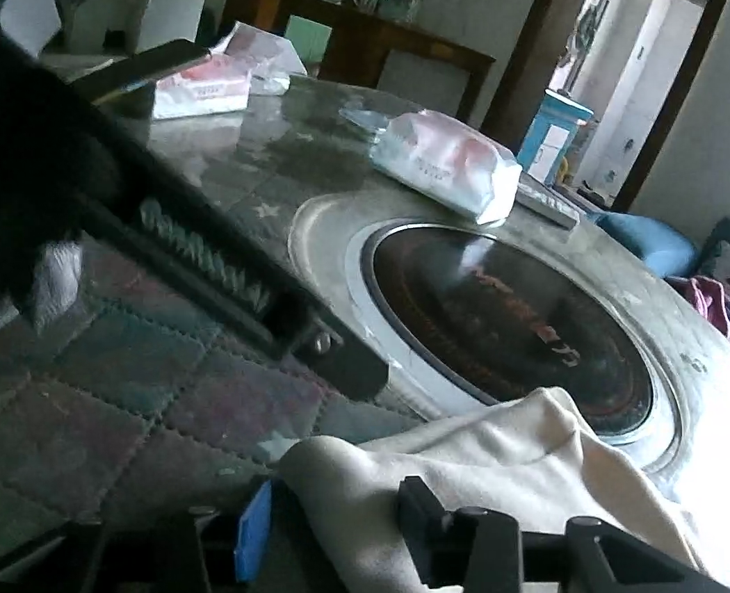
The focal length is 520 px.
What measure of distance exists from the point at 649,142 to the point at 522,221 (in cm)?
176.8

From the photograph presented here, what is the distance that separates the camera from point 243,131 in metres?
0.479

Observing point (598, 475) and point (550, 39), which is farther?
point (550, 39)

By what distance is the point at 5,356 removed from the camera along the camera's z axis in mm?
174

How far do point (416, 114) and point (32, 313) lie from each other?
421 mm

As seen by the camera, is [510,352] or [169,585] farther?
[510,352]

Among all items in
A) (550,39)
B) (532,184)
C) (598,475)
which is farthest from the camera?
(550,39)

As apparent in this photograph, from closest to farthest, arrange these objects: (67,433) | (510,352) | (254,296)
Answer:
(254,296), (67,433), (510,352)

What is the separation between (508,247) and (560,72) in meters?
3.678

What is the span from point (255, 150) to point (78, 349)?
0.295 metres

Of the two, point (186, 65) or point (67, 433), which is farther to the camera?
point (186, 65)

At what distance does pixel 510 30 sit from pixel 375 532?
8.653ft

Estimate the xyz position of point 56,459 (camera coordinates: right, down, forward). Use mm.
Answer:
(-107, 54, 148)

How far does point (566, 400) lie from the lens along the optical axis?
0.253 meters

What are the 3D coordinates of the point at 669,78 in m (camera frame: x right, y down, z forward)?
(2.545, -1.909, 3.491)

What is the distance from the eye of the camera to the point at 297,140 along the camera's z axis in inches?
19.75

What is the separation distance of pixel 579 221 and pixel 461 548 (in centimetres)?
60.8

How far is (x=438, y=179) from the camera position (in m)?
0.453

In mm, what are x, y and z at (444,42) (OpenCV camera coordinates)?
(389, -1231, 2244)

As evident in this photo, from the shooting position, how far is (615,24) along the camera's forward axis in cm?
355.6

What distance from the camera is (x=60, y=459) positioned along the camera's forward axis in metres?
0.149

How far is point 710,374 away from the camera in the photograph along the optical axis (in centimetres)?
39.9

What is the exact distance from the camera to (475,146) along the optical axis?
1.462ft
